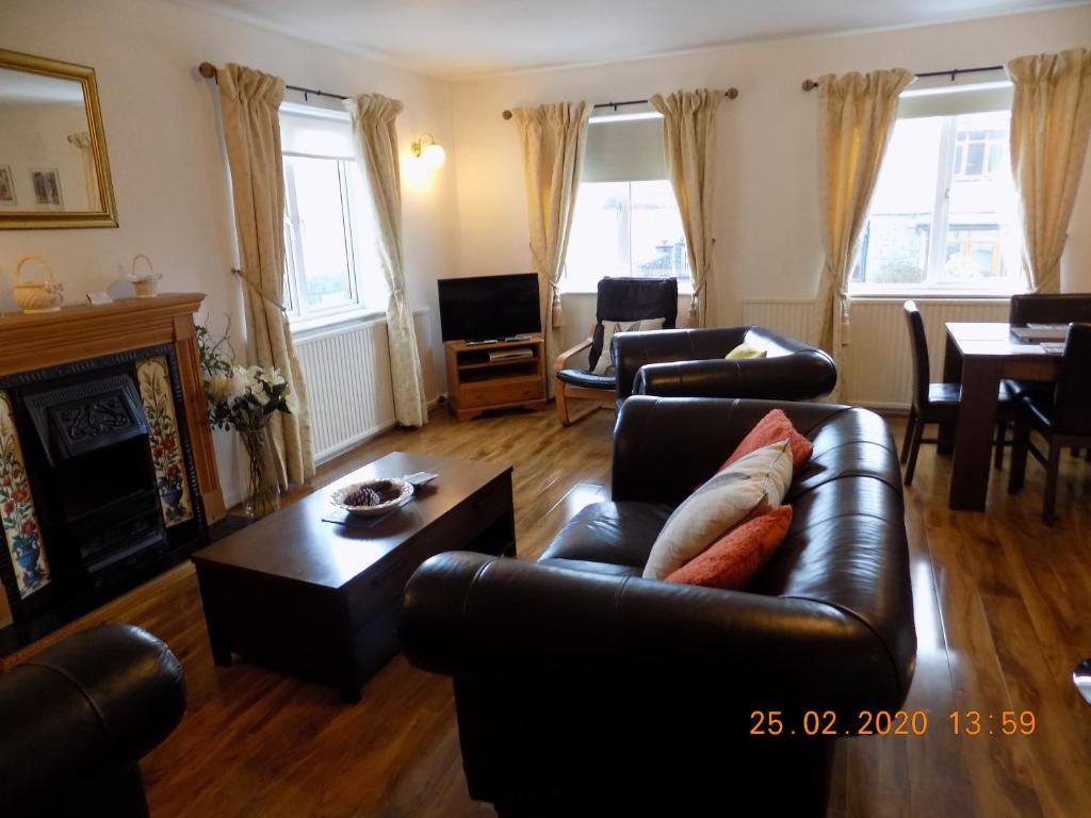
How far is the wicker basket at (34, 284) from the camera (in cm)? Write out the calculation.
Edges: (36, 256), (36, 312)
Real size ~ 20.0 cm
Apparent size = 312 - 256 = 56 px
Focal length ~ 710 px
Distance from the camera = focal length * real size / apparent size = 710 * 20.0 / 56 = 253.6 cm
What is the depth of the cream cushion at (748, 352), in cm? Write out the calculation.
Edges: (725, 356), (766, 353)
Real size ~ 18.5 cm
Apparent size = sqrt((766 - 725)**2 + (356 - 353)**2) = 41 px
Distance from the camera = focal length * real size / apparent size = 710 * 18.5 / 41 = 320.4 cm
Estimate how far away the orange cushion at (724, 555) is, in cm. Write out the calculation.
Edges: (680, 584), (790, 505)
Real size ~ 25.7 cm
Apparent size = sqrt((790 - 680)**2 + (584 - 505)**2) = 135 px
Distance from the camera = focal length * real size / apparent size = 710 * 25.7 / 135 = 135.2 cm
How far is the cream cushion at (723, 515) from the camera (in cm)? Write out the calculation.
Edges: (648, 554), (793, 462)
Real size ~ 36.6 cm
Apparent size = sqrt((793 - 648)**2 + (554 - 462)**2) = 172 px
Distance from the camera = focal length * real size / apparent size = 710 * 36.6 / 172 = 151.1 cm
